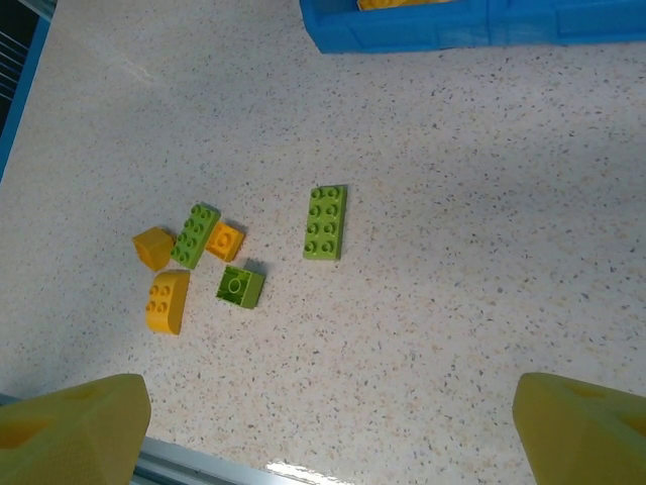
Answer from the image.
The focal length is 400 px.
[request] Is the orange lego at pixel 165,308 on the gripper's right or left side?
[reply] Left
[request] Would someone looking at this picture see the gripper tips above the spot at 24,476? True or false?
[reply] True
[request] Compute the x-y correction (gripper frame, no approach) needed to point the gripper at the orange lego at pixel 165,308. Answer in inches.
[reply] 6.2in to the left and 5.9in down
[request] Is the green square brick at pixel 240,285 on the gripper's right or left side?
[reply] Left
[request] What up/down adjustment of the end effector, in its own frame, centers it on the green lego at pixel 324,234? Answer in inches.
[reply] 2.7in down
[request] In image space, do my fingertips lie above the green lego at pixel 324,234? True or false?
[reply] False
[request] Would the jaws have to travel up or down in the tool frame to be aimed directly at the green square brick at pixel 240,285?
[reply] Down
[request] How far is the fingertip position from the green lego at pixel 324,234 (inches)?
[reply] 9.8in
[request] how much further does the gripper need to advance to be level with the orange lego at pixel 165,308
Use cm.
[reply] 24.7cm
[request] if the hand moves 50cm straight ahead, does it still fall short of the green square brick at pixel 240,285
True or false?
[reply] False
